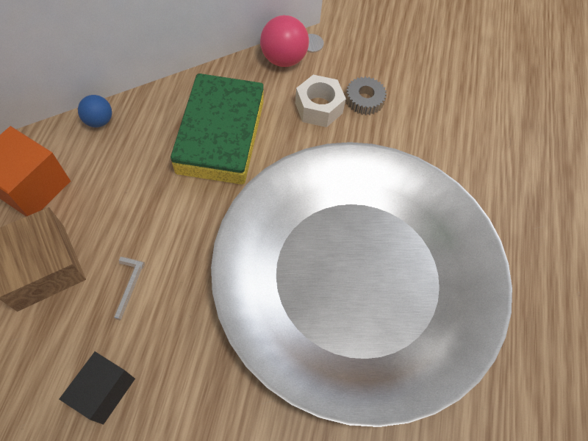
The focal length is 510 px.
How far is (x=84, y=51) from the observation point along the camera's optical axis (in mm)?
408

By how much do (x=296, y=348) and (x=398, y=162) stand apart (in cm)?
17.1

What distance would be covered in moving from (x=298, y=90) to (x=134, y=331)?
24.1 cm

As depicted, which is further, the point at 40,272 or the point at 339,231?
the point at 339,231

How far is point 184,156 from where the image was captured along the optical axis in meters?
0.41

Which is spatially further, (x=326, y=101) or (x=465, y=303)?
(x=326, y=101)

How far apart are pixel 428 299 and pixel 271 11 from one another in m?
0.29

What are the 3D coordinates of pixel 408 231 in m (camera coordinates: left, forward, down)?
(-0.091, 0.408, 0.009)

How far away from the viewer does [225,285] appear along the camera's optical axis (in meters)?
0.36

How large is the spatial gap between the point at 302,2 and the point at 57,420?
0.40 meters

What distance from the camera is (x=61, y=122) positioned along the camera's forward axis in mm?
444

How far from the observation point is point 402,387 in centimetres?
34.2

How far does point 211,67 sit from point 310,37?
103 millimetres

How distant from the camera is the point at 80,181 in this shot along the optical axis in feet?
1.37

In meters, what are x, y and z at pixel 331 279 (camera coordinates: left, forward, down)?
(-0.028, 0.386, 0.045)

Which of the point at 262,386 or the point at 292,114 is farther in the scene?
the point at 292,114

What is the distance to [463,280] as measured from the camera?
1.261ft

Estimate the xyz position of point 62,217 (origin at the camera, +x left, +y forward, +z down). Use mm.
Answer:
(183, 402, -3)

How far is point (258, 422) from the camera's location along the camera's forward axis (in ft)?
1.12

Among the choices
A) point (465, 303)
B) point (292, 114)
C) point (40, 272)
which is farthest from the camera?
point (292, 114)

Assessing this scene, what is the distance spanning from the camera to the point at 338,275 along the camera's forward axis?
0.39 metres

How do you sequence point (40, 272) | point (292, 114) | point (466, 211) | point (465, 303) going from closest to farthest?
point (40, 272), point (465, 303), point (466, 211), point (292, 114)

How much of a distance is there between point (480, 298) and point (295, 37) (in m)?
0.27
